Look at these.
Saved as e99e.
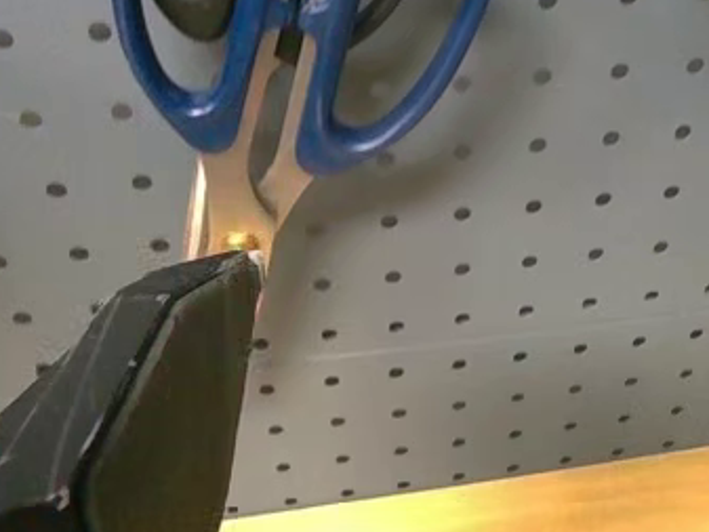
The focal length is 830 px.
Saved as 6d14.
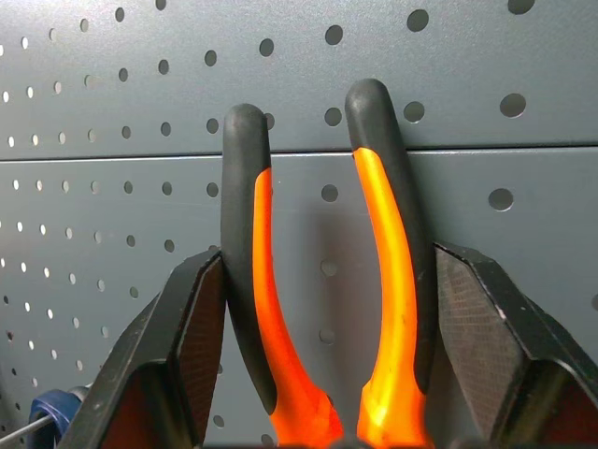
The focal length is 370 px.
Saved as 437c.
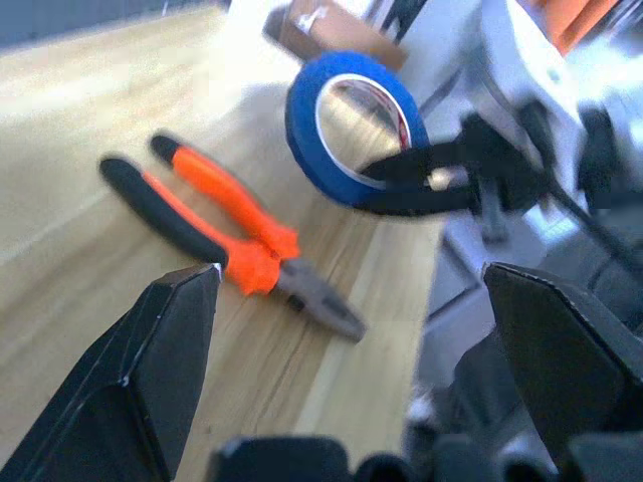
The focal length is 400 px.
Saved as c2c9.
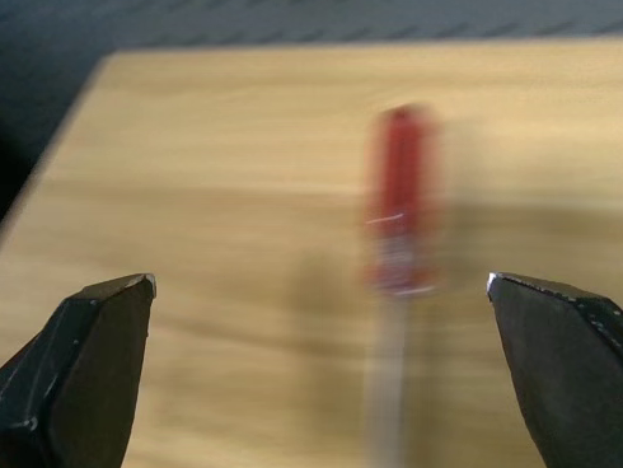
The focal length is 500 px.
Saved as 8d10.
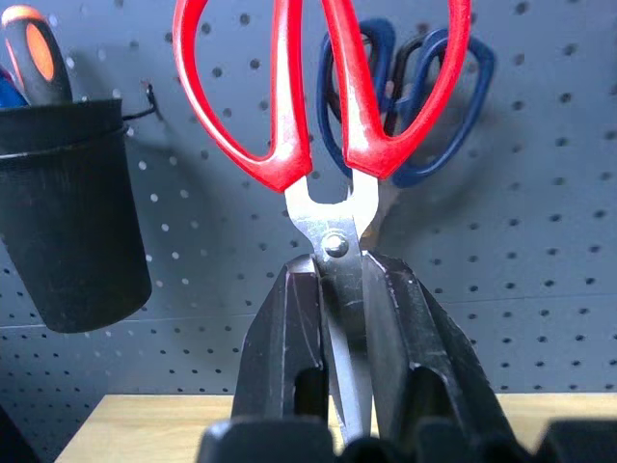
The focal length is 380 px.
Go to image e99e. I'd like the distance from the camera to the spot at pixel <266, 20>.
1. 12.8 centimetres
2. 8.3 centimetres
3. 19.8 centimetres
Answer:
3.
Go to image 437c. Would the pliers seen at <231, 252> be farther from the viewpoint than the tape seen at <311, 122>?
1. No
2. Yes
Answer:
1.
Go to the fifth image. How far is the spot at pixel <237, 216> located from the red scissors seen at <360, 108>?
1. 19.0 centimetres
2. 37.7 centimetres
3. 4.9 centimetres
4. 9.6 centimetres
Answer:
1.
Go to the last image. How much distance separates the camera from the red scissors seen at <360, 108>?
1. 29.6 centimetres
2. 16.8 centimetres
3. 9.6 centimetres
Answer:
3.
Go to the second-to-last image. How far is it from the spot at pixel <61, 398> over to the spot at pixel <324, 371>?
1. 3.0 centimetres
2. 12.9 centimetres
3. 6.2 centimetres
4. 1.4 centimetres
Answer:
2.
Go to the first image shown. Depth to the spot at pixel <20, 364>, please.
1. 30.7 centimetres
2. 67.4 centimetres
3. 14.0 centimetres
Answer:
1.
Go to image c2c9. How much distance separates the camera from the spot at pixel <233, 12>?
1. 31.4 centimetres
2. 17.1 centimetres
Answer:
1.
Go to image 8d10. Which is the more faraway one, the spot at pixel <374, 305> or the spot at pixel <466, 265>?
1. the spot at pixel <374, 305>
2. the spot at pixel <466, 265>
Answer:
2.
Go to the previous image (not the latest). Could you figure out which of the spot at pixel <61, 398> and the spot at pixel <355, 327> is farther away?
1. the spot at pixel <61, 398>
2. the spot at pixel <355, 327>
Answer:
2.
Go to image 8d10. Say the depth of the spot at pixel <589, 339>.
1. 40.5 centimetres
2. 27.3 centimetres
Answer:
2.
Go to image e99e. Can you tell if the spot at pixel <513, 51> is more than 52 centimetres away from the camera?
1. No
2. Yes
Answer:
1.
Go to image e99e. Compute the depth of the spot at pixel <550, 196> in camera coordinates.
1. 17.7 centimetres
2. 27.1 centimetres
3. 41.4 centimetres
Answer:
2.
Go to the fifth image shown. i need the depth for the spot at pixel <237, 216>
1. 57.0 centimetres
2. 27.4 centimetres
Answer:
2.
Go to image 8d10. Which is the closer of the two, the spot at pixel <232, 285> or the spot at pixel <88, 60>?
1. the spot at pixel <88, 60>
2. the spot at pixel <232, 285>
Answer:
1.
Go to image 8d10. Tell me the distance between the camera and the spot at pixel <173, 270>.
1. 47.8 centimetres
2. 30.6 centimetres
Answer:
2.
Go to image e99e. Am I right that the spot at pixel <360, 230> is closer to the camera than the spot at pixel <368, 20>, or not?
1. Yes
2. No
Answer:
2.
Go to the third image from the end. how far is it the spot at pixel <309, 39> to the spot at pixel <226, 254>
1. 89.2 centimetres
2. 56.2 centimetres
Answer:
1.
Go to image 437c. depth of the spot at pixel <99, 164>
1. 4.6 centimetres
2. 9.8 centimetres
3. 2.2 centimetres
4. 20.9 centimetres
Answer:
4.
